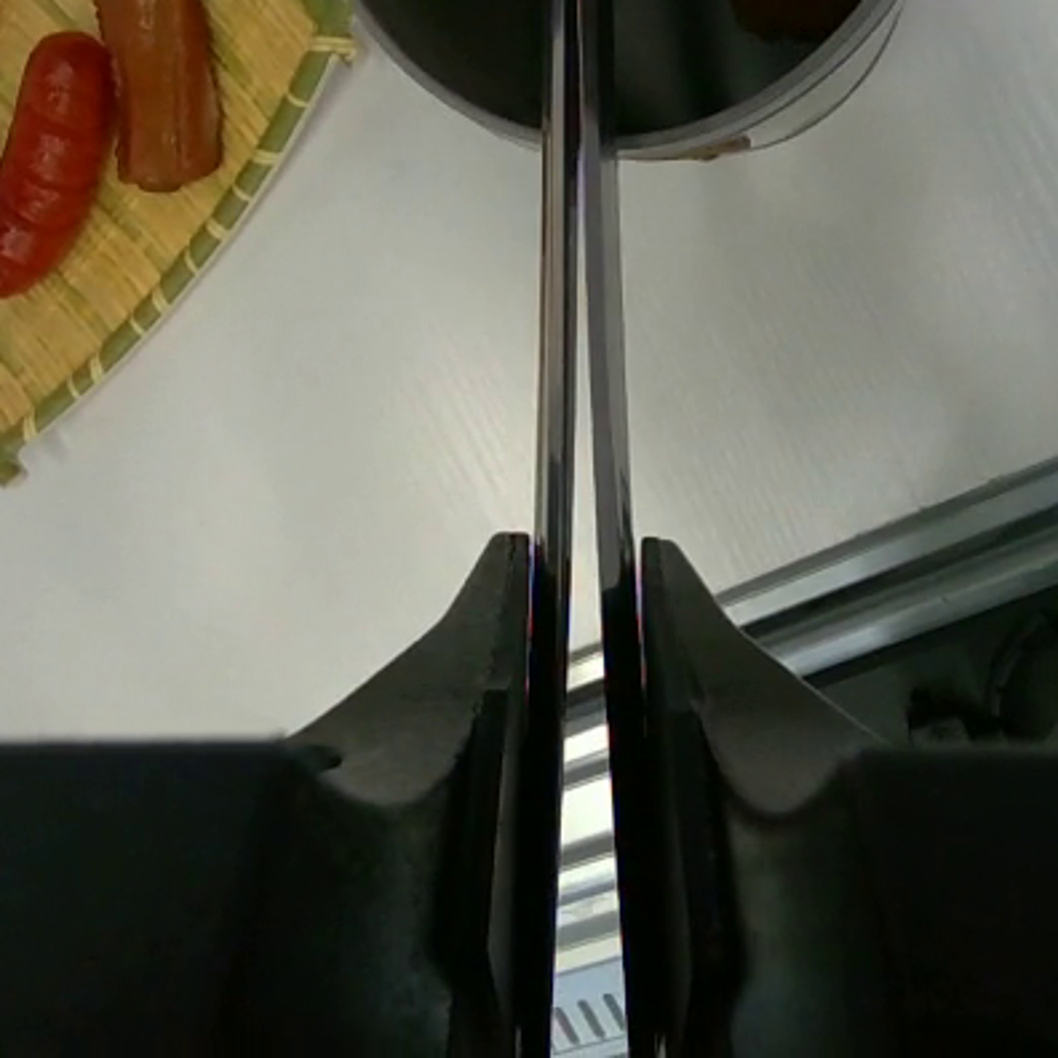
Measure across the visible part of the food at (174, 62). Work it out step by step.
Physical span ≈ 3.1 cm
Edge pixels: (115, 71), (213, 57)
Apparent span = sqrt((213 - 115)^2 + (71 - 57)^2) = 99 px
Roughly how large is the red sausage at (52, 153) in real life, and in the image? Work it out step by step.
Physical span ≈ 9.3 cm
Edge pixels: (0, 297), (95, 38)
Apparent span = sqrt((95 - 0)^2 + (297 - 38)^2) = 276 px
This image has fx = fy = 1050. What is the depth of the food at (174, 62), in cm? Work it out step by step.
Distance from the camera = focal length * physical span / apparent span = 1050 * 3.1 / 99 = 32.9 cm
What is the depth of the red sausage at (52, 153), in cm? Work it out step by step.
Distance from the camera = focal length * physical span / apparent span = 1050 * 9.3 / 276 = 35.4 cm
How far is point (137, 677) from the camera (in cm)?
40.7
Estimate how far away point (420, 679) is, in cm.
9.3
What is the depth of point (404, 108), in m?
0.33
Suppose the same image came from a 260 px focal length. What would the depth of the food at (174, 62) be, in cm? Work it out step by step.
Distance from the camera = focal length * physical span / apparent span = 260 * 3.1 / 99 = 8.1 cm
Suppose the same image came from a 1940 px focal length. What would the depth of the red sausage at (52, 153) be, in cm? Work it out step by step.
Distance from the camera = focal length * physical span / apparent span = 1940 * 9.3 / 276 = 65.4 cm
